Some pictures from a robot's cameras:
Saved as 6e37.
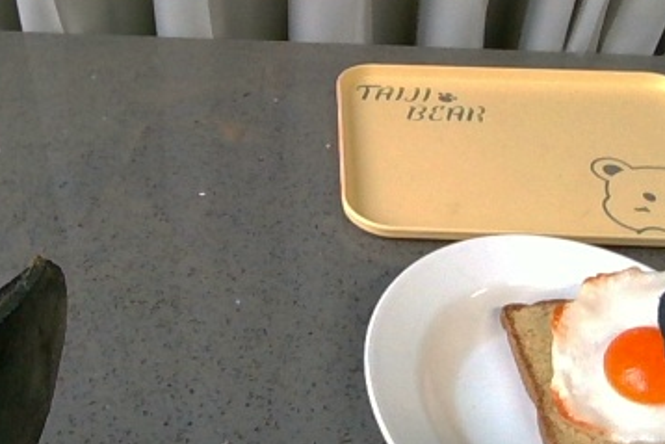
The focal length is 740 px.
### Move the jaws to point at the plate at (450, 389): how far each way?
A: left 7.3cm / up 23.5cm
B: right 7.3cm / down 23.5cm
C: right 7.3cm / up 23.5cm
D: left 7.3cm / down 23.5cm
B: right 7.3cm / down 23.5cm

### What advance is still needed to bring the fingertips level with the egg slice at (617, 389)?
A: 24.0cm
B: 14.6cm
B: 14.6cm

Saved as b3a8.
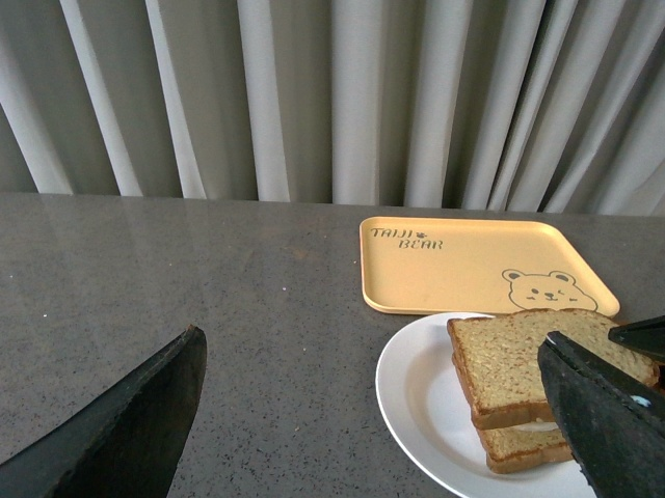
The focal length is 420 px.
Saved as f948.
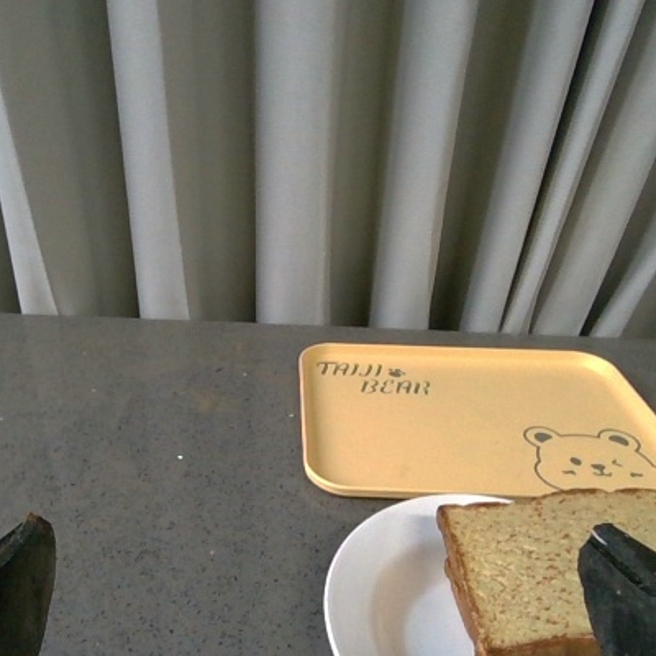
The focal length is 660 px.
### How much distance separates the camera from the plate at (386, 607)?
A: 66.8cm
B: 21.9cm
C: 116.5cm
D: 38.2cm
D: 38.2cm

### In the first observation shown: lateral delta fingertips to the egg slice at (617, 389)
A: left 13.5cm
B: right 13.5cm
B: right 13.5cm

